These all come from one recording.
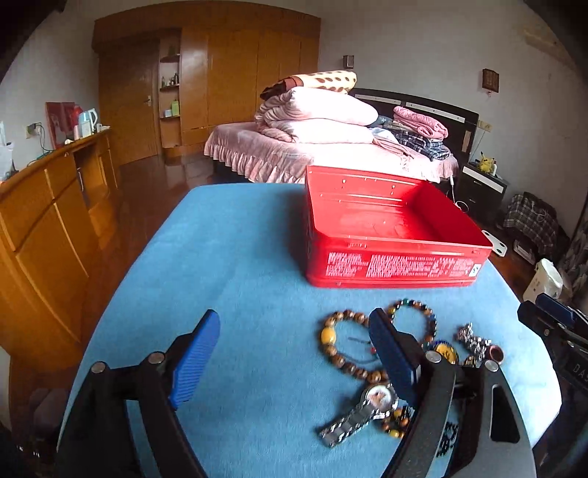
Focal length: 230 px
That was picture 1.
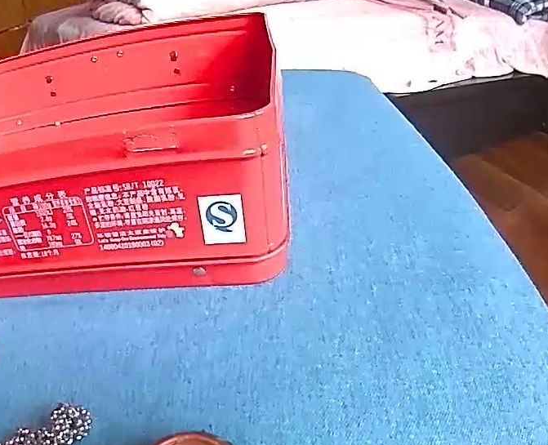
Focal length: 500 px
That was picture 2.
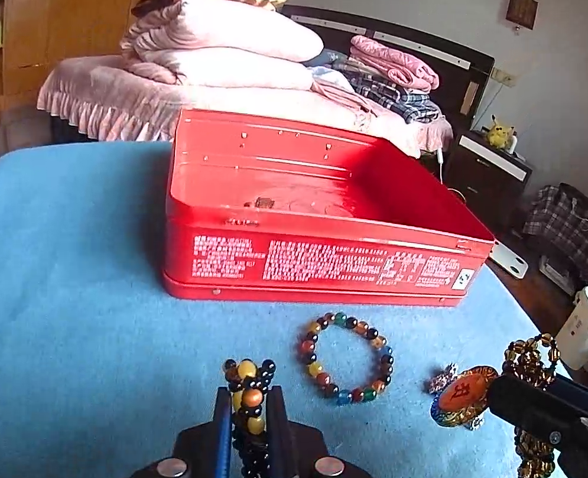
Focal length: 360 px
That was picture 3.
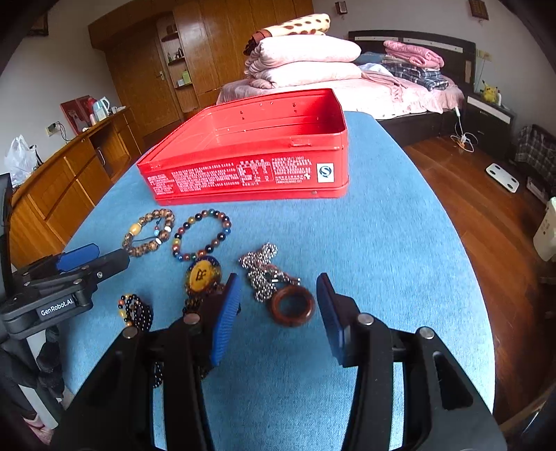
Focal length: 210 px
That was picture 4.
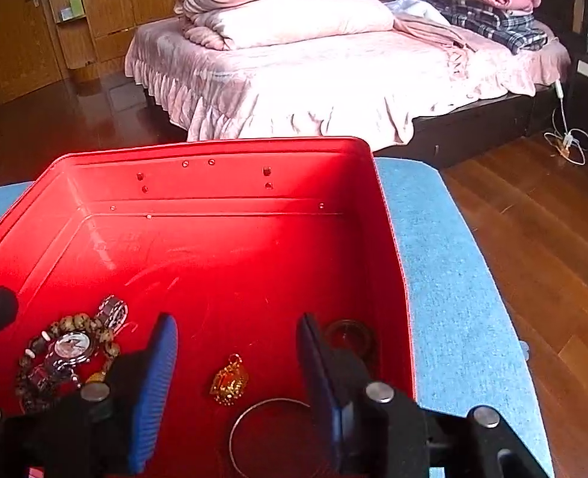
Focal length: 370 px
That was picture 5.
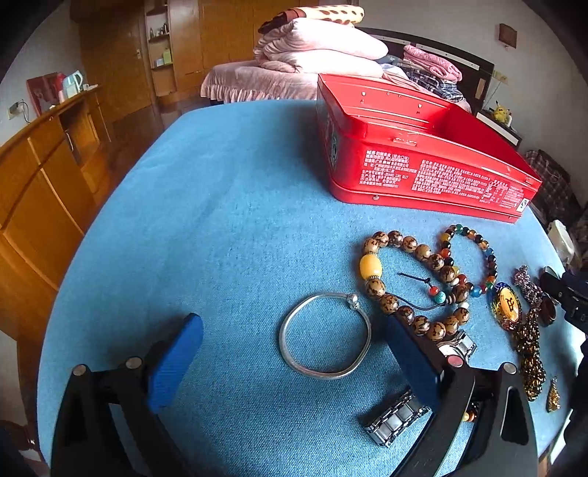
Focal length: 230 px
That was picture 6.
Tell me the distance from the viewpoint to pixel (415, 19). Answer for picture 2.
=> The z-distance from the camera to pixel (415, 19) is 122.2 centimeters.
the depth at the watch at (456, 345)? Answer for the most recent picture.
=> Along the camera's viewing axis, the watch at (456, 345) is 9.4 centimeters out.
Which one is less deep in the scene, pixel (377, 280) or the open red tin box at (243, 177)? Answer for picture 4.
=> For pixel (377, 280) versus the open red tin box at (243, 177), closer to the camera is pixel (377, 280).
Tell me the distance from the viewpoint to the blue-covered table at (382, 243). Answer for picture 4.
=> The blue-covered table at (382, 243) lies at roughly 16.1 centimeters from the camera.
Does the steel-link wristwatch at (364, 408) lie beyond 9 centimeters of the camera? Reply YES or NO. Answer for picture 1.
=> YES
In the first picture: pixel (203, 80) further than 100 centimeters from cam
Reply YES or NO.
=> YES
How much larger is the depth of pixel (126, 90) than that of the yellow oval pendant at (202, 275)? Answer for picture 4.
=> The depth of pixel (126, 90) exceeds that of the yellow oval pendant at (202, 275) by 225.9 centimeters.
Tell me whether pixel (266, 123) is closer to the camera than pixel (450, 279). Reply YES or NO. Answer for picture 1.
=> NO
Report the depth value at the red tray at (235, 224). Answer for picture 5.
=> Seen from the camera, the red tray at (235, 224) lies at a depth of 29.1 centimeters.
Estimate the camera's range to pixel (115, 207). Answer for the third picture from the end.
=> Along the camera's viewing axis, pixel (115, 207) is 29.9 centimeters out.
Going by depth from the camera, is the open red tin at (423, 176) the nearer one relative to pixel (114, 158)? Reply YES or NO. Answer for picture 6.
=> YES
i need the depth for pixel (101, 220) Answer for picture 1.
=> The camera is separated from pixel (101, 220) by 104.0 centimeters.
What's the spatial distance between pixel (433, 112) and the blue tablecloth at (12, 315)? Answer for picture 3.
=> The Euclidean distance from pixel (433, 112) to the blue tablecloth at (12, 315) measures 206.6 centimeters.
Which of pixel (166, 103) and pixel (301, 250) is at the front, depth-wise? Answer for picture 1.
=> Of pixel (166, 103) and pixel (301, 250), the one in front from the camera's view is pixel (301, 250).
